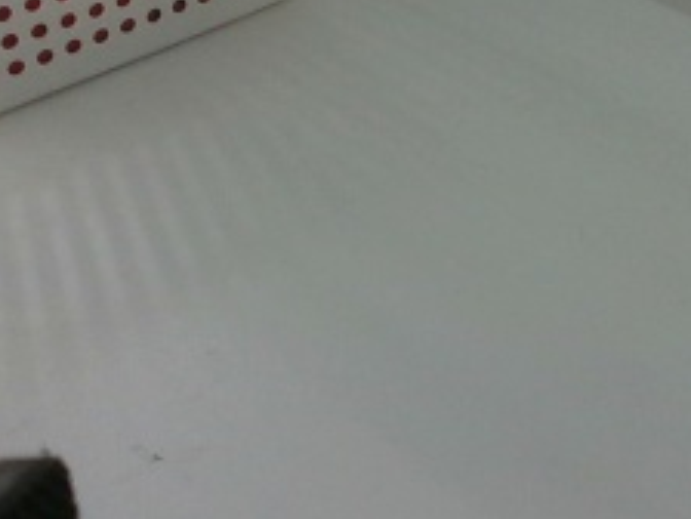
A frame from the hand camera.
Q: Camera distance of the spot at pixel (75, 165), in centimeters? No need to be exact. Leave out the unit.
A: 71
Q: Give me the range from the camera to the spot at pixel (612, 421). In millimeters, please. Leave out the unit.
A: 552
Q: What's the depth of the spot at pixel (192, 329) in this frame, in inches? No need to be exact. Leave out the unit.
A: 24
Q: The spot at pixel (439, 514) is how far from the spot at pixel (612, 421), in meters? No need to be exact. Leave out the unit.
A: 0.08
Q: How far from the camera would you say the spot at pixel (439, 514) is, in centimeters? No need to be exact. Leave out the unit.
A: 53
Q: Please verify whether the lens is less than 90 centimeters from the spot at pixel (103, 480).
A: yes
